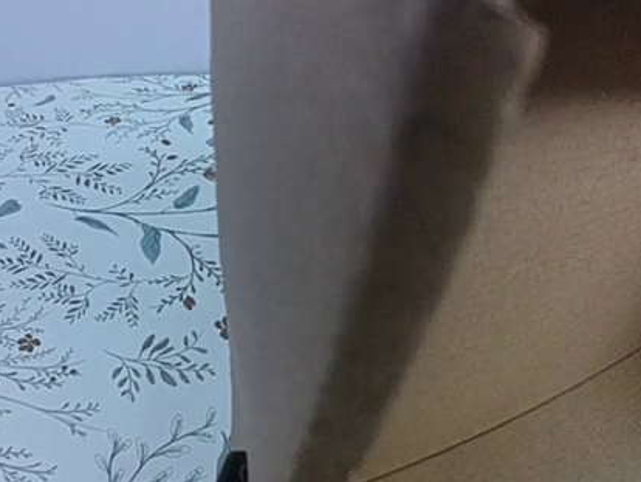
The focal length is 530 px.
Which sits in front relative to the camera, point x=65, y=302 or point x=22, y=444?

Between point x=65, y=302 and point x=22, y=444, the lens is nearest to point x=22, y=444.

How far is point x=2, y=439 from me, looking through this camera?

Point x=2, y=439 sits 245mm from the camera.

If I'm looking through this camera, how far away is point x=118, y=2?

In camera coordinates, point x=118, y=2 has a depth of 465mm.

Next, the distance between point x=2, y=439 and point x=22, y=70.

The 3D distance between point x=2, y=439 and point x=22, y=70 comes to 417mm.

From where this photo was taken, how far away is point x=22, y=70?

The depth of point x=22, y=70 is 492mm.

